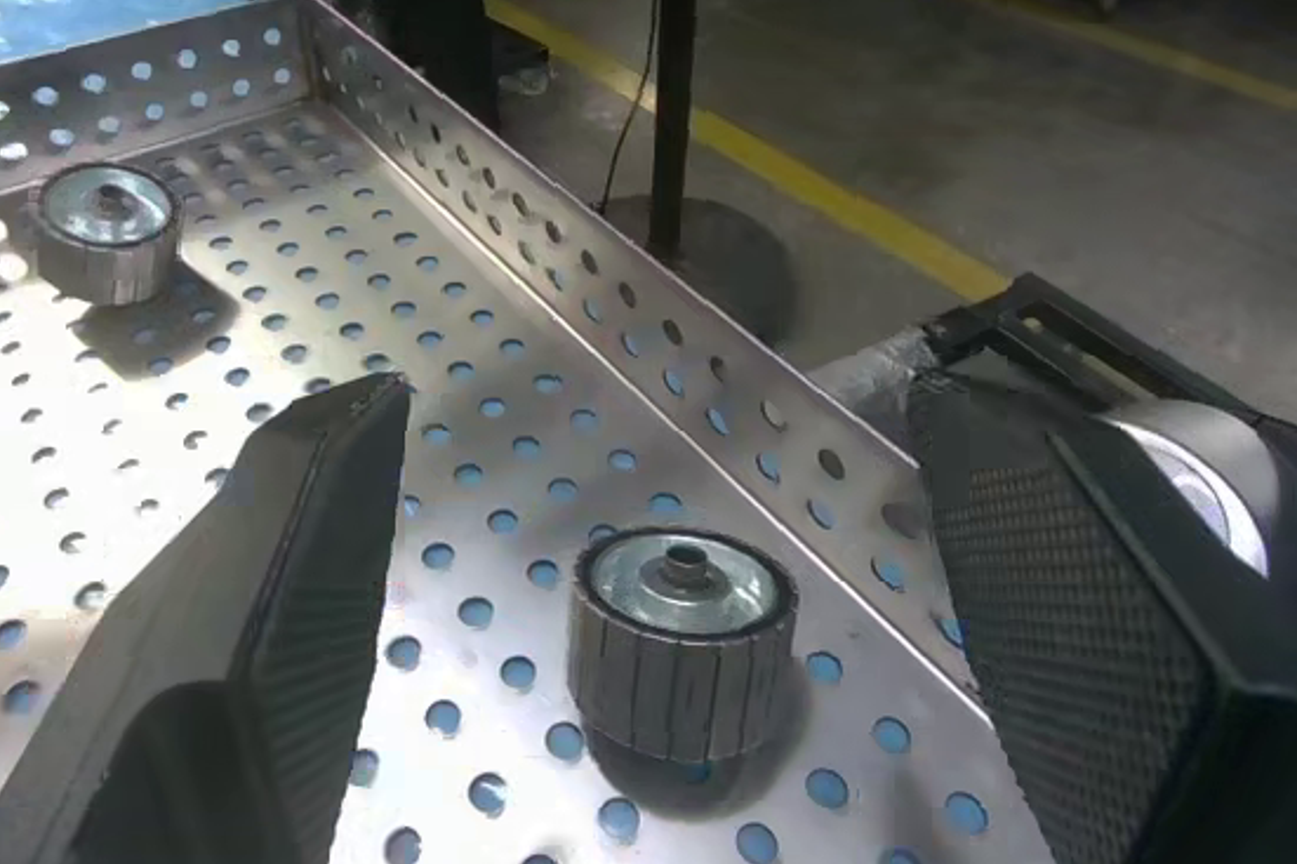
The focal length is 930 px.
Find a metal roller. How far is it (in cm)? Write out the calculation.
Pixel: (683, 613)
Edge pixels: (572, 636), (788, 654)
Apparent span = √((788 - 572)² + (654 - 636)²) = 217 px
Actual span ≈ 3.5 cm
Depth = focal length × actual span / apparent span = 930 × 3.5 / 217 = 15.0 cm
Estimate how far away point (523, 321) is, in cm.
23.6
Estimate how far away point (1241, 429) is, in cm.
30.4
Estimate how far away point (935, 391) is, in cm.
10.1
